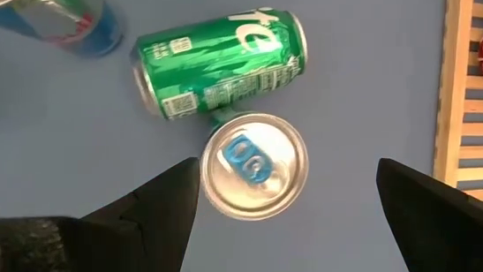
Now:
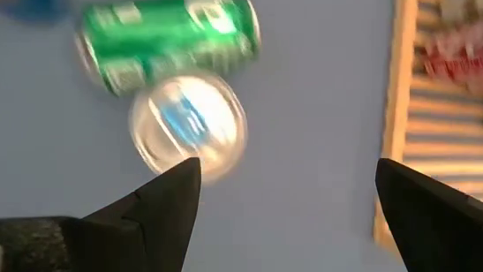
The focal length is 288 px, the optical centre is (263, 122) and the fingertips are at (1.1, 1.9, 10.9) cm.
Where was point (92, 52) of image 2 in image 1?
[149, 84]
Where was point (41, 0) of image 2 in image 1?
[102, 36]
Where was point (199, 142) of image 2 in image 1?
[263, 180]
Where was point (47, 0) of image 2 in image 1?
[106, 36]
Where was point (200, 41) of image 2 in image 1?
[250, 65]
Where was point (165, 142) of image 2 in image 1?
[231, 184]
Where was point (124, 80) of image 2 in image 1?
[178, 108]
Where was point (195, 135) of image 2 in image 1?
[259, 174]
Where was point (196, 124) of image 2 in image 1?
[259, 163]
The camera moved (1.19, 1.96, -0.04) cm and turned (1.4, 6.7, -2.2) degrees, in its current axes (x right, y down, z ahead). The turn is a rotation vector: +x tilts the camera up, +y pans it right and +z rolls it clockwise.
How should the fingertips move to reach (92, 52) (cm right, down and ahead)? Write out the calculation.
Match in image 1: (149, 84)
Lens distortion: small
Without the rotation = (149, 84) rotated by (-1.4, -6.7, 2.2) degrees = (110, 84)
Disparity in y = 84 - 52 = 32 px
Pixels from centre = 84 - 122 = -38 px
Depth = (focal length × move down - pixels from centre × move ahead) / disparity = (288 × 1.96 - (-38) × (-0.04)) / 32 = (564.48 - 1.52) / 32 = 562.96 / 32 = 17.6 cm
Right of the camera ≈ -10.6 cm
Down from the camera ≈ -4.3 cm
Offset = (right, down, depth) - fingertips = (-10.6, -4.3, 17.6) - (1.1, 1.9, 10.9) = (-11.7, -6.2, 6.7) cm
Between the fingers? no
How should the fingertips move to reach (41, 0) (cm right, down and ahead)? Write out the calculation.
Match in image 1: (102, 36)
Lens distortion: small
Without the rotation = (102, 36) rotated by (-1.4, -6.7, 2.2) degrees = (60, 30)
Disparity in y = 30 - 0 = 30 px
Pixels from centre = 30 - 122 = -92 px
Depth = (focal length × move down - pixels from centre × move ahead) / disparity = (288 × 1.96 - (-92) × (-0.04)) / 30 = (564.48 - 3.68) / 30 = 560.8 / 30 = 18.7 cm
Right of the camera ≈ -14.6 cm
Down from the camera ≈ -8.1 cm
Offset = (right, down, depth) - fingertips = (-14.6, -8.1, 18.7) - (1.1, 1.9, 10.9) = (-15.7, -10.0, 7.8) cm
Between the fingers? no
